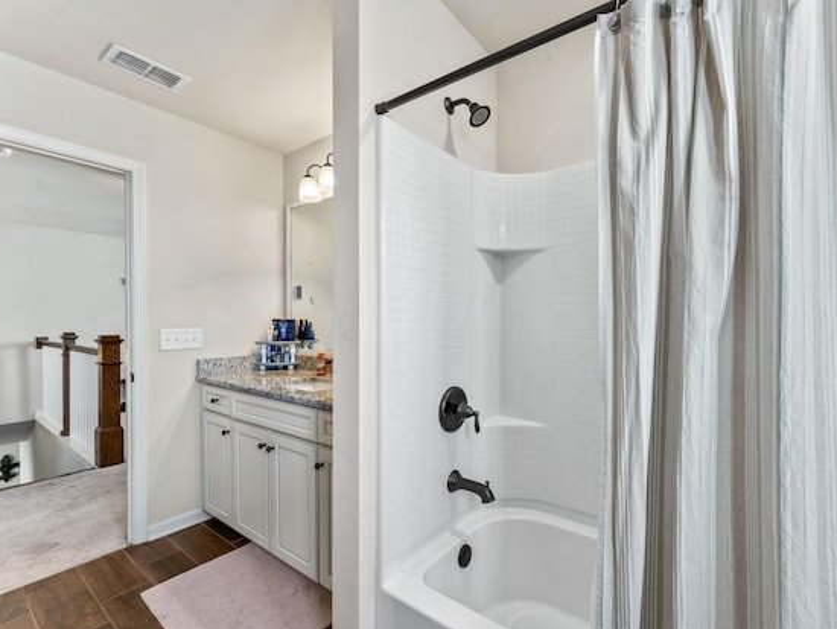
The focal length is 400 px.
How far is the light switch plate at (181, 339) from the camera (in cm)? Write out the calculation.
Edges: (159, 340), (203, 337)
Physical size: about 25.7 cm
Size in the image = sqrt((203 - 159)^2 + (340 - 337)^2) = 44 px
Depth = focal length * physical size / size in the image = 400 * 25.7 / 44 = 233.6 cm
